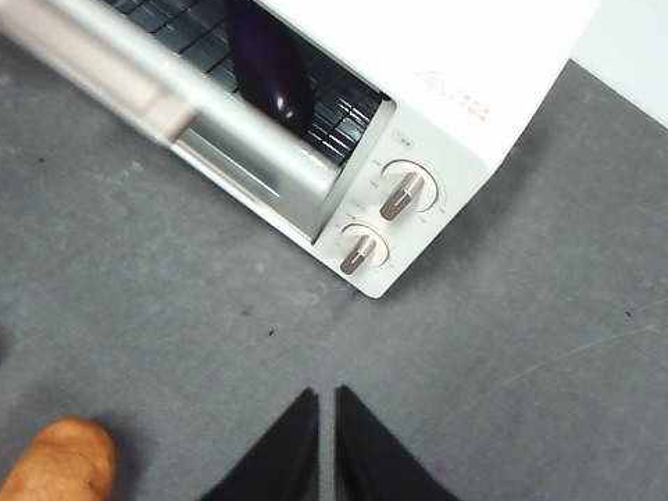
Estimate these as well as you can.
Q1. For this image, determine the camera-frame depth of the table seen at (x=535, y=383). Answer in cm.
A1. 52.4 centimetres

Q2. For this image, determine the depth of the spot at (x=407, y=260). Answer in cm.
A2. 42.5 centimetres

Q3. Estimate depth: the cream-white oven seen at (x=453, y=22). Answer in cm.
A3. 37.6 centimetres

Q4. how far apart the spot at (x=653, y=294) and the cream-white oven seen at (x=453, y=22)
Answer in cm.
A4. 38.7 centimetres

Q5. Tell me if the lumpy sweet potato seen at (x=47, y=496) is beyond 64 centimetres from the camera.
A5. no

